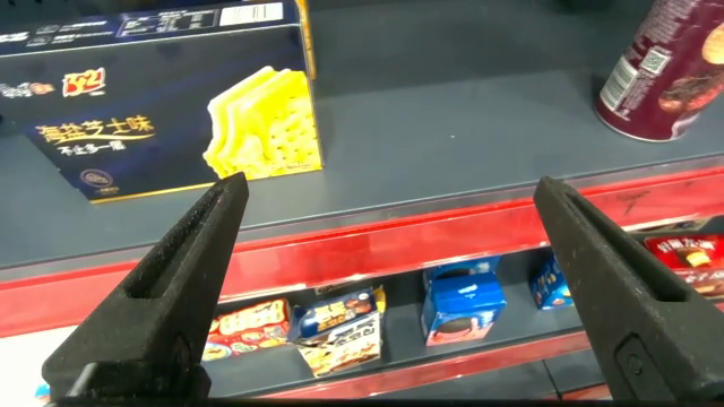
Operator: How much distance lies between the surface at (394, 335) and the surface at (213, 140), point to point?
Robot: 0.471 m.
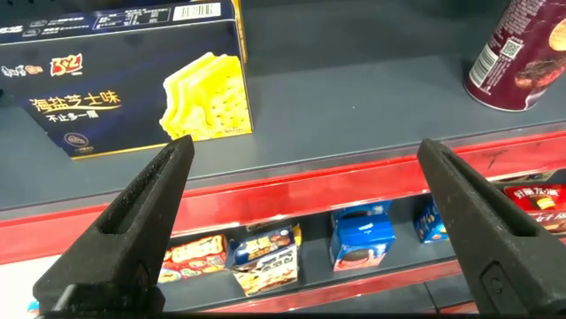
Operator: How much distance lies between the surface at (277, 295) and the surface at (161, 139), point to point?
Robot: 0.430 m.
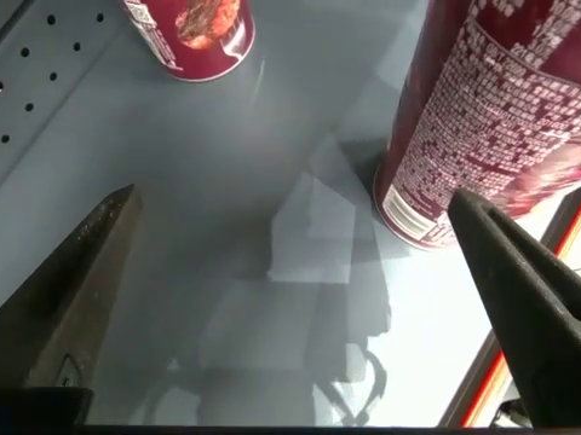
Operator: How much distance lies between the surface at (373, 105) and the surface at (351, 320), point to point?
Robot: 0.119 m.
